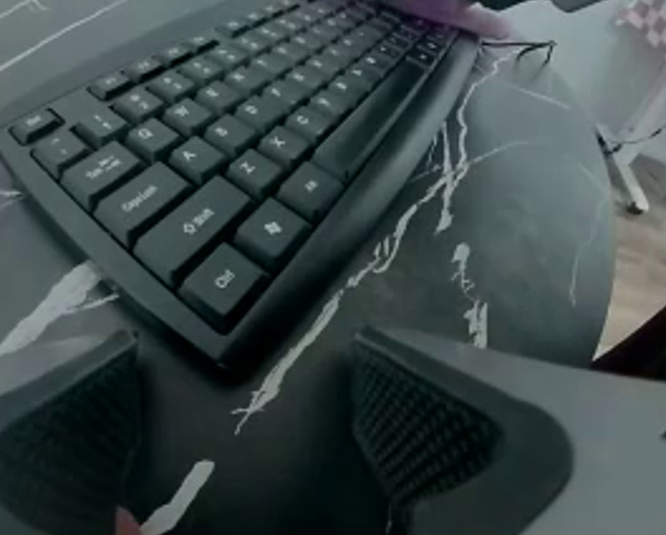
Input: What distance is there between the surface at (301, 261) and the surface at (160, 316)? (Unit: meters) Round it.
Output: 0.05 m
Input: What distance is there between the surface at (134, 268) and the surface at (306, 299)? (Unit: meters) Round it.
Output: 0.05 m
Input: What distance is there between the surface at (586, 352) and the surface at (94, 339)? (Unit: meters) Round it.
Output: 0.17 m
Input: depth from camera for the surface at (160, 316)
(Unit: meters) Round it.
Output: 0.10 m
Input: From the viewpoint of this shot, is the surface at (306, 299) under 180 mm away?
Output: Yep
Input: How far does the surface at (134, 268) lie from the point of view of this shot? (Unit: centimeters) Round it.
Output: 10 cm
